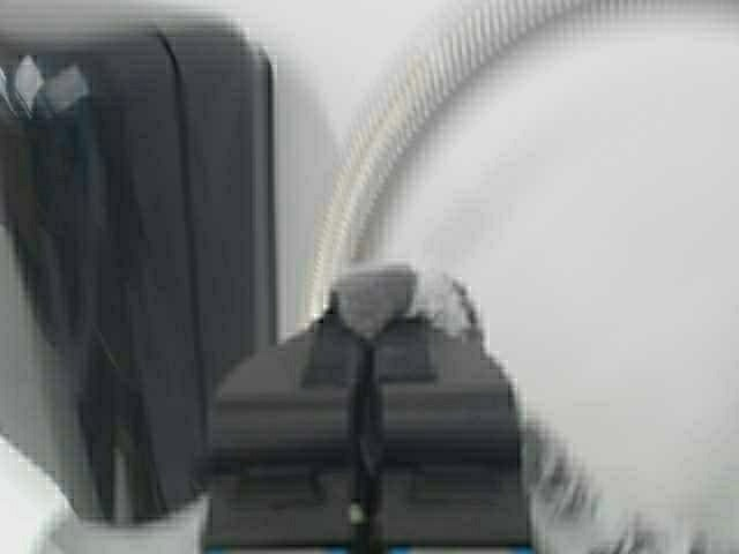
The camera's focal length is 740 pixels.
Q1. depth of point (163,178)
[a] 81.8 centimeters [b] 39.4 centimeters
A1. [b]

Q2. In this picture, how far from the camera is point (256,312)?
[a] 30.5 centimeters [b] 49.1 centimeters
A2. [b]

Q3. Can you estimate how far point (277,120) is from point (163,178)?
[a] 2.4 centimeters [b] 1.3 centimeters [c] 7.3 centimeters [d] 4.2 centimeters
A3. [c]

